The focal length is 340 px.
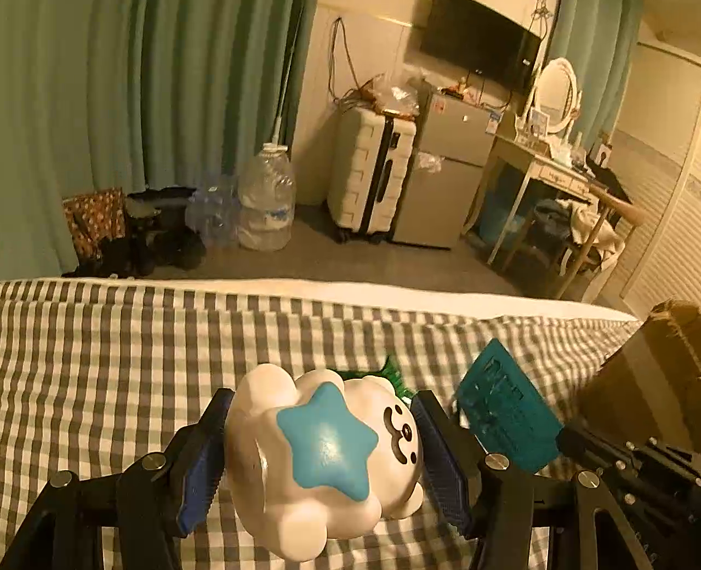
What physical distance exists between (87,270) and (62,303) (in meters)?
1.08

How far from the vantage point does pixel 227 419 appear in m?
0.09

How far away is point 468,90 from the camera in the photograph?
5.307 ft

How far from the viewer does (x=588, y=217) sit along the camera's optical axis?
1309 millimetres

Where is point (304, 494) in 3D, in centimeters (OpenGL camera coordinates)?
(-1.0, -4.6, -6.4)

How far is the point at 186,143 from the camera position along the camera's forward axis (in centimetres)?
158.7

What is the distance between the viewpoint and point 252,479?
71mm

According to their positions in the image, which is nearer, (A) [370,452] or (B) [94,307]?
(A) [370,452]

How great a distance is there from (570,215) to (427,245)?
2.631 ft

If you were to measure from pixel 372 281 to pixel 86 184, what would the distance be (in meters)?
1.40

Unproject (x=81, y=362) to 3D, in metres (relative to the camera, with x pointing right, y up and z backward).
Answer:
(-0.217, -0.059, -0.205)

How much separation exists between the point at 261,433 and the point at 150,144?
1.96 metres

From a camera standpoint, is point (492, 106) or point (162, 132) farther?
point (492, 106)

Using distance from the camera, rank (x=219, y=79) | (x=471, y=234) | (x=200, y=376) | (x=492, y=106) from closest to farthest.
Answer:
(x=200, y=376) → (x=219, y=79) → (x=492, y=106) → (x=471, y=234)

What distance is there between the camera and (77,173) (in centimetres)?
104.2

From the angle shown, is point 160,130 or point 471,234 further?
point 471,234

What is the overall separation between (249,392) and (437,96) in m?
1.56

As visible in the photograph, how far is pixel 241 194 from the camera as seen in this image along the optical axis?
131.0 cm

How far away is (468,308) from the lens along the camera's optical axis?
0.38 meters

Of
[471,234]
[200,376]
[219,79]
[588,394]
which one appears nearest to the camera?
[200,376]

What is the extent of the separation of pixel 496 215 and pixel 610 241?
728mm

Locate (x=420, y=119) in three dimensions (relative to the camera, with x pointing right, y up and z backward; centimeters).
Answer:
(32.8, 75.4, -139.2)

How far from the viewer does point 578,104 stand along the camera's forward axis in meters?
1.62
